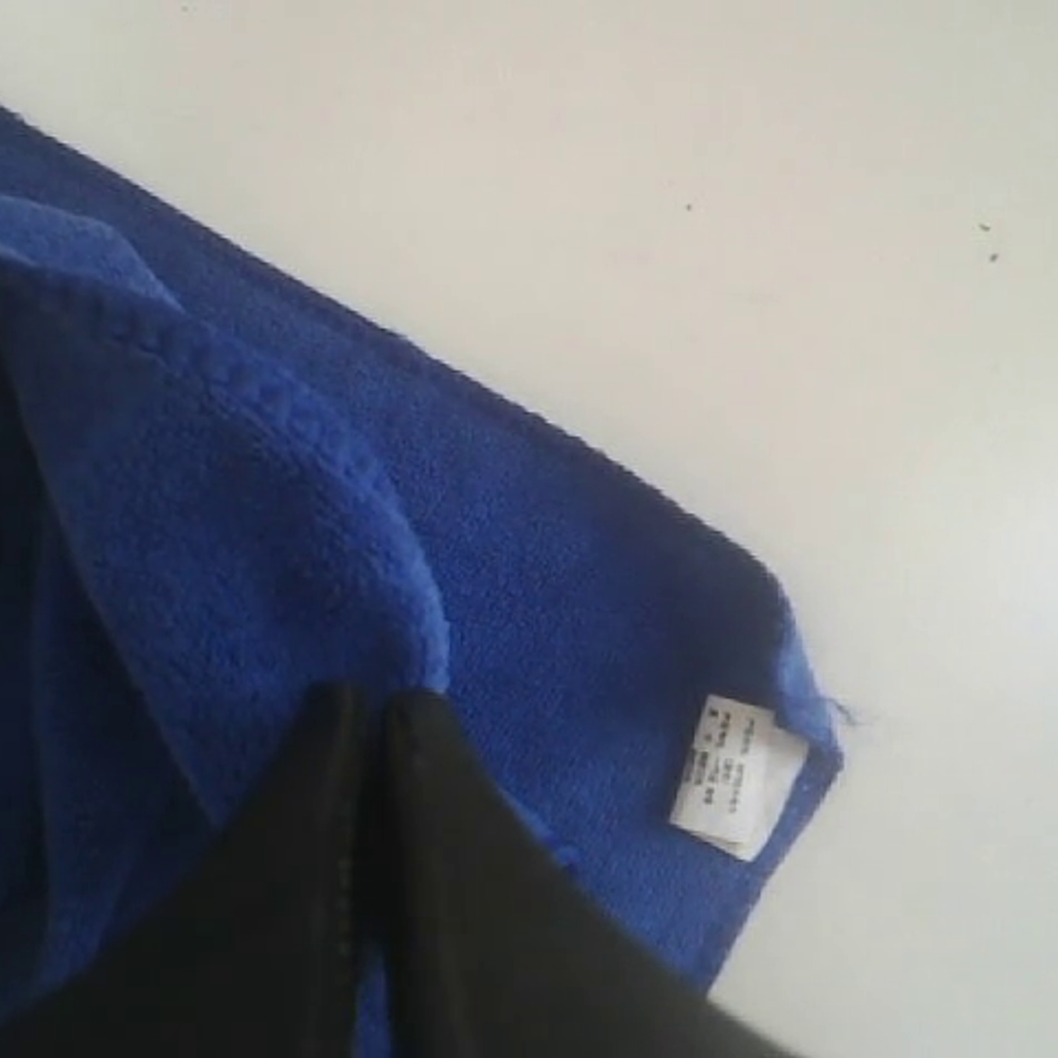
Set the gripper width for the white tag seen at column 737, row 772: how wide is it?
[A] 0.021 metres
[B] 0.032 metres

A

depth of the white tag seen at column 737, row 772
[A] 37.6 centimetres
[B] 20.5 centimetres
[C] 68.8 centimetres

B

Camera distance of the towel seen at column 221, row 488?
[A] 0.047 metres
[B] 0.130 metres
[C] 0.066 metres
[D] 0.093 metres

B

